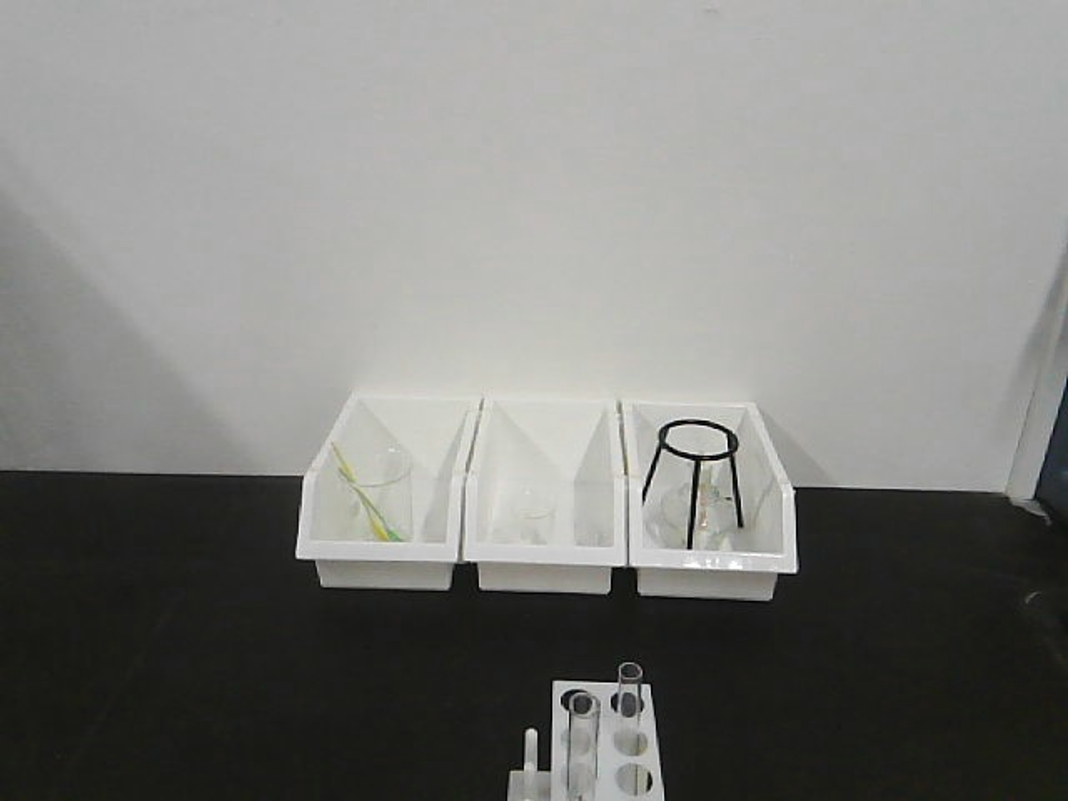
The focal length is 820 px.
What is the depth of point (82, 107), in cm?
84.7
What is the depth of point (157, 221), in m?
0.898
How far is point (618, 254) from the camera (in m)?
0.884
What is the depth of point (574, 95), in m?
0.823
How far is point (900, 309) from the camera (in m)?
0.906
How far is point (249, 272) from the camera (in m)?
0.915
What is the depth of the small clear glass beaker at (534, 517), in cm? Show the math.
Edge pixels: (511, 517), (556, 517)
Actual size ≈ 5.0 cm
Apparent size = 556 - 511 = 45 px
Distance = focal length * actual size / apparent size = 820 * 5.0 / 45 = 91.1 cm
